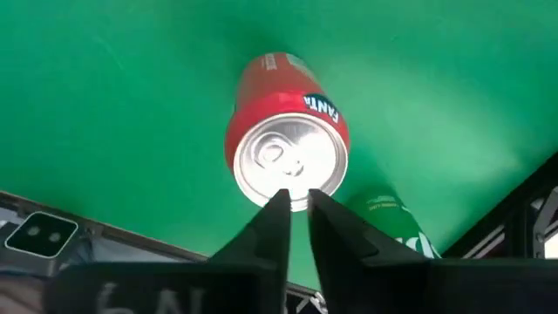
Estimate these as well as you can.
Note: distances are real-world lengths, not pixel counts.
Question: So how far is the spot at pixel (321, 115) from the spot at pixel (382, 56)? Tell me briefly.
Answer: About 13.9 centimeters.

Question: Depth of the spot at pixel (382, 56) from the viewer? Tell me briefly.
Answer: I'd say 22.8 centimeters.

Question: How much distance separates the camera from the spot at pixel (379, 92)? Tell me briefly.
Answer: The camera is 24.3 centimeters from the spot at pixel (379, 92).

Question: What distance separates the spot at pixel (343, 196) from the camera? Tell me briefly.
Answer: 29.7 centimeters from the camera.

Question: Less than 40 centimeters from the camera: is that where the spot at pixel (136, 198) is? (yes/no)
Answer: Yes.

